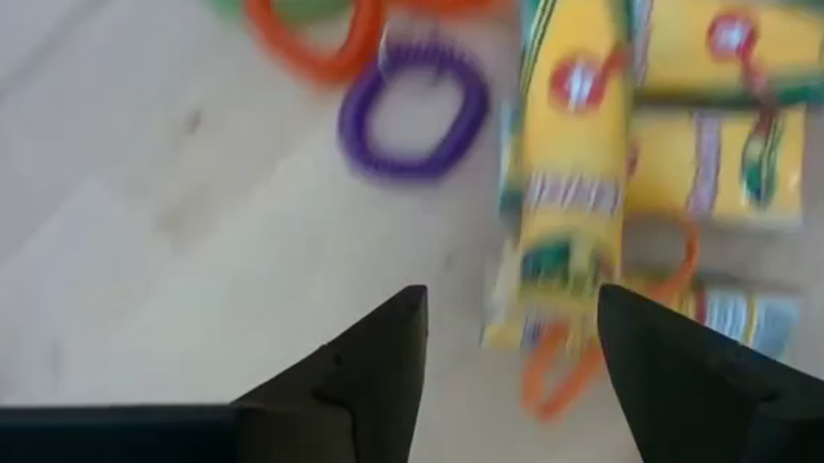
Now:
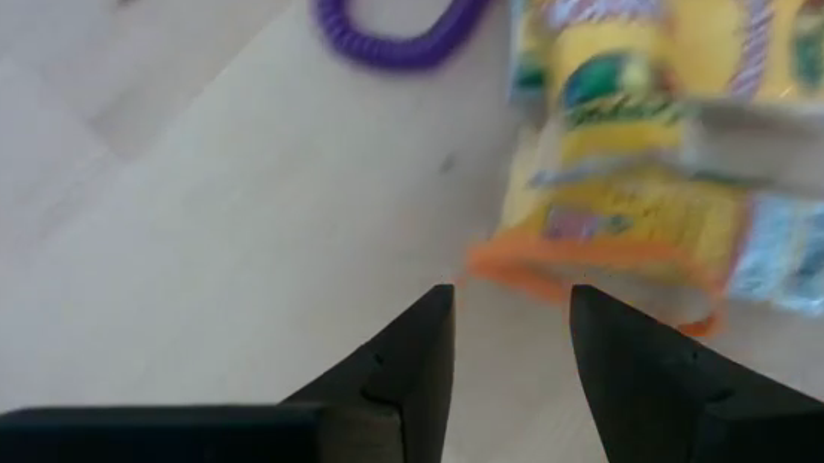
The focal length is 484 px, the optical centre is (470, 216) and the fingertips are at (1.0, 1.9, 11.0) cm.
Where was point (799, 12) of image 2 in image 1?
[749, 138]
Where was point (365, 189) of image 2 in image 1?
[377, 281]
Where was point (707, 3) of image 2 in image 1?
[667, 134]
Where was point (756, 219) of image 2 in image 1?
[709, 314]
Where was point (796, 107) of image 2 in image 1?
[753, 218]
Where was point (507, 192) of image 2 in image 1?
[492, 293]
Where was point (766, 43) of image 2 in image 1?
[720, 166]
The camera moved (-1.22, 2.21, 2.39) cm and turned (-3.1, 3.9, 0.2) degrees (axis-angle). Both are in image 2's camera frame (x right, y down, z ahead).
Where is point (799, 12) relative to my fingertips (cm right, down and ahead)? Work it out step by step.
Same point in image 1: (749, 138)
Lens distortion: small
Without the rotation = (749, 138) rotated by (3.1, -3.9, -0.2) degrees = (709, 113)
Disparity in y = 113 - 12 = 101 px
Pixels from centre = 113 - 216 = -103 px
Depth = (focal length * move down - pixels from centre * move ahead) / disparity = (484 * 2.21 - (-103) * 2.39) / 101 = (1069.64 - (-246.17)) / 101 = 1315.81 / 101 = 13.0 cm
Right of the camera = (x - centre x) * depth / focal length = (799 - 470) * 13.0 / 484 = 8.8 cm
Down from the camera = (y - centre y) * depth / focal length = (12 - 216) * 13.0 / 484 = -5.5 cm
Offset = (right, down, depth) - fingertips = (8.8, -5.5, 13.0) - (1.0, 1.9, 11.0) = (7.8, -7.4, 2.0) cm
Between the fingers? no
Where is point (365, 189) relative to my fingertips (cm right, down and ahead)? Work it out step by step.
Same point in image 1: (377, 281)
Lens distortion: small
Without the rotation = (377, 281) rotated by (3.1, -3.9, -0.2) degrees = (343, 256)
Disparity in y = 256 - 189 = 67 px
Pixels from centre = 256 - 216 = 40 px
Depth = (focal length * move down - pixels from centre * move ahead) / disparity = (484 * 2.21 - 40 * 2.39) / 67 = (1069.64 - 95.6) / 67 = 974.04 / 67 = 14.5 cm
Right of the camera = (x - centre x) * depth / focal length = (365 - 470) * 14.5 / 484 = -3.1 cm
Down from the camera = (y - centre y) * depth / focal length = (189 - 216) * 14.5 / 484 = -0.8 cm
Offset = (right, down, depth) - fingertips = (-3.1, -0.8, 14.5) - (1.0, 1.9, 11.0) = (-4.1, -2.7, 3.5) cm
Between the fingers? no
